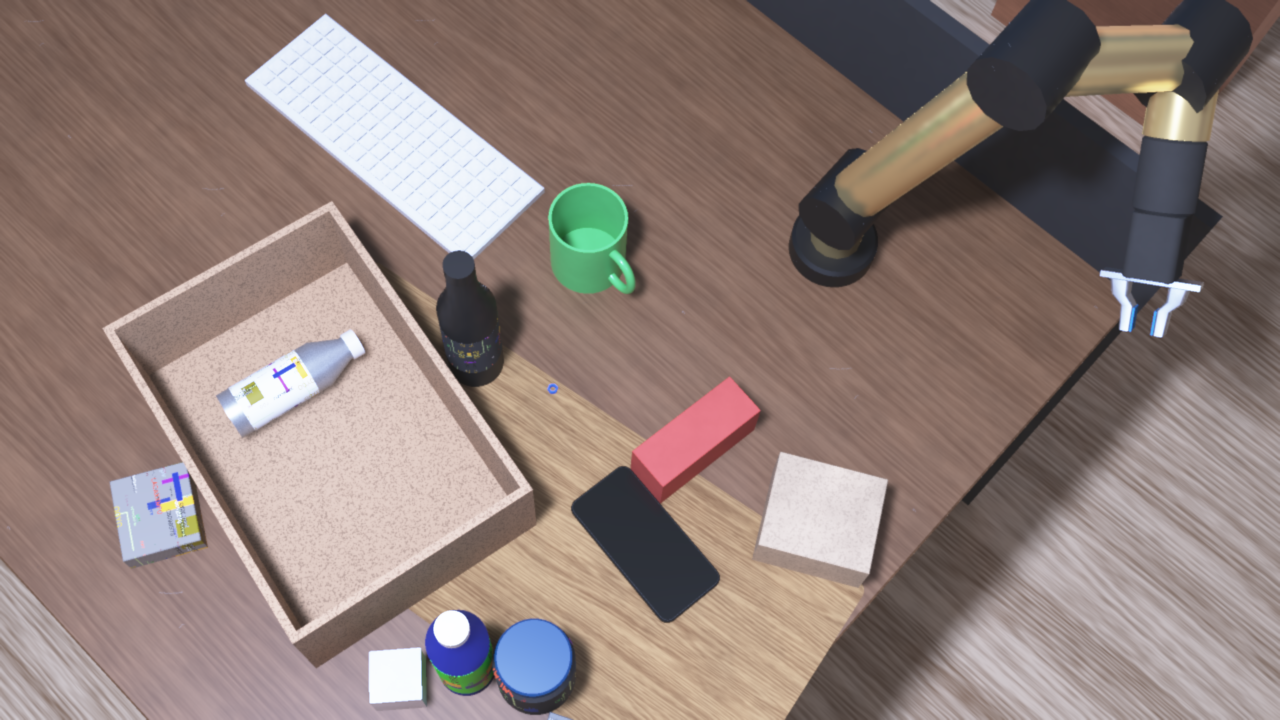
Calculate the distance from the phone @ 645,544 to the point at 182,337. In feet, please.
about 1.8 ft
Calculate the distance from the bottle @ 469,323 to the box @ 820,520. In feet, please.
about 1.3 ft
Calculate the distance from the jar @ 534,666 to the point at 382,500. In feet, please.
about 0.9 ft
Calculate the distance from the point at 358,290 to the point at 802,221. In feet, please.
about 1.6 ft
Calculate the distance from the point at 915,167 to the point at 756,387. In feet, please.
about 1.1 ft
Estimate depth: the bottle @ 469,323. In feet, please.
about 4.4 ft
